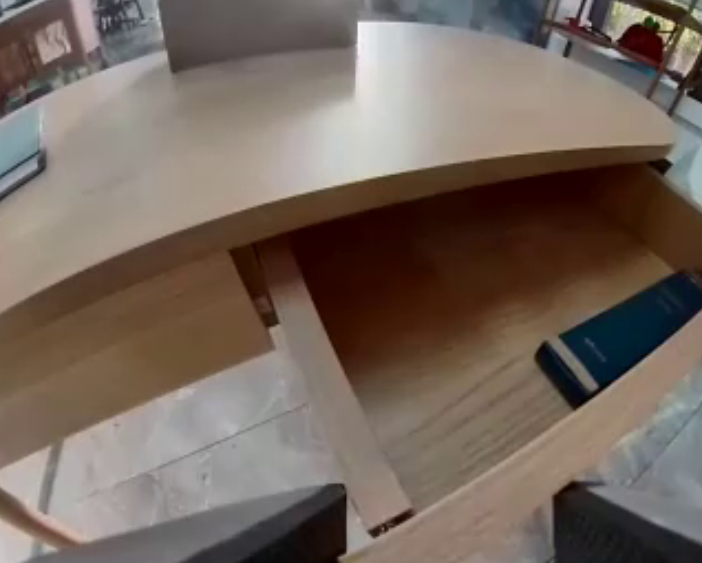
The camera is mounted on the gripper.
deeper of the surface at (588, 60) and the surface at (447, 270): the surface at (588, 60)
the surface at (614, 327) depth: 0.160 meters
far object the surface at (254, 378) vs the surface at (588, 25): the surface at (588, 25)
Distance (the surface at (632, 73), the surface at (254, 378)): 1.692 meters
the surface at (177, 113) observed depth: 0.211 meters
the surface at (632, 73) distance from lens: 0.958 meters
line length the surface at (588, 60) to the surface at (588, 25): 0.290 meters
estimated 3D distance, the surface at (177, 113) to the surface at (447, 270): 0.205 meters
